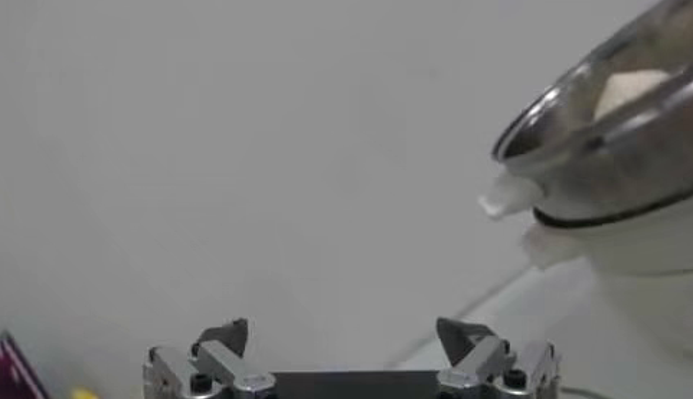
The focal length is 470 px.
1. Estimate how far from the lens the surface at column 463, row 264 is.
Relative to the camera, the surface at column 463, row 264 sits at a depth of 75.0 cm.
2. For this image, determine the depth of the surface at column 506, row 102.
From where the picture was taken, the surface at column 506, row 102 is about 71.0 cm away.
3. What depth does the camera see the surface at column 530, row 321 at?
The picture puts the surface at column 530, row 321 at a depth of 60.2 cm.
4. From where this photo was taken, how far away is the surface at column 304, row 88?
In camera coordinates, the surface at column 304, row 88 has a depth of 72.9 cm.
